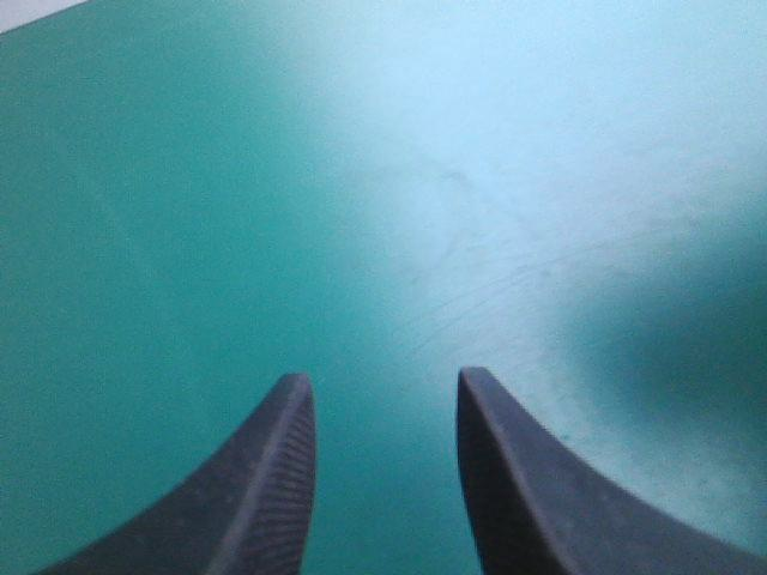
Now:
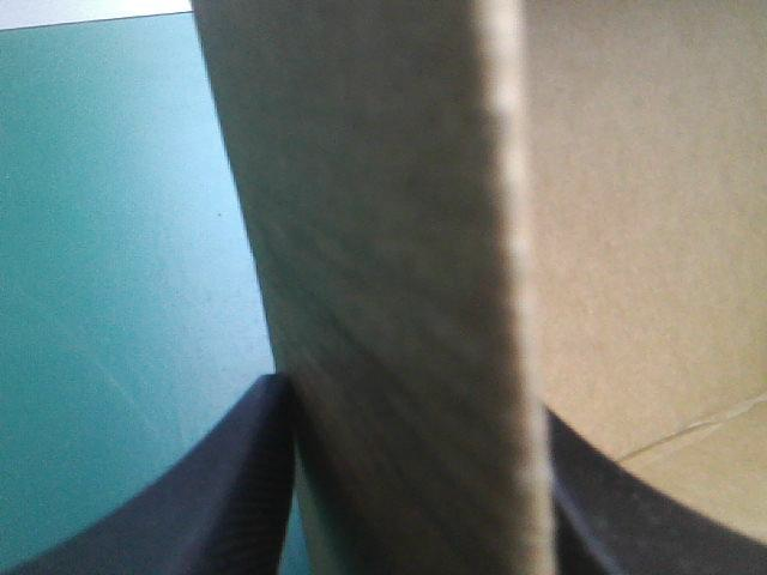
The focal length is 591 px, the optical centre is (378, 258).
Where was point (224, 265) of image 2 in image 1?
[573, 85]
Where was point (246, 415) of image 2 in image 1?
on the gripper
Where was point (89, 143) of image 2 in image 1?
out of view
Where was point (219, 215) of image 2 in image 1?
[558, 40]
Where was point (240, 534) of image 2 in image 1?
on the gripper
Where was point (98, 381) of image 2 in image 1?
[489, 196]
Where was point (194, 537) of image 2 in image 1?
on the gripper
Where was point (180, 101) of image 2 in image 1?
out of view
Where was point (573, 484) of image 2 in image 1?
on the gripper
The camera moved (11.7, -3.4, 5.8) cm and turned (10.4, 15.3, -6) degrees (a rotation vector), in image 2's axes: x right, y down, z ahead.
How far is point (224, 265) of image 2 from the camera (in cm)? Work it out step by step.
In image 1: (573, 85)
Lens distortion: small
Without the rotation = (573, 85) rotated by (-10.4, -15.3, 6) degrees = (415, 214)
Shift in x = 415 - 224 = 191 px
Pixels from centre = 415 - 378 = 37 px
Depth = (focal length * move right - pixels from centre * move ahead) / shift = (591 * 11.7 - 37 * 5.8) / 191 = (6914.7 - 214.6) / 191 = 6700.1 / 191 = 35.1 cm
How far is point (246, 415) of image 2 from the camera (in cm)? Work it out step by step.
In image 1: it moves with the camera, so can't triangulate
Depth by eye ~ 9.7 cm
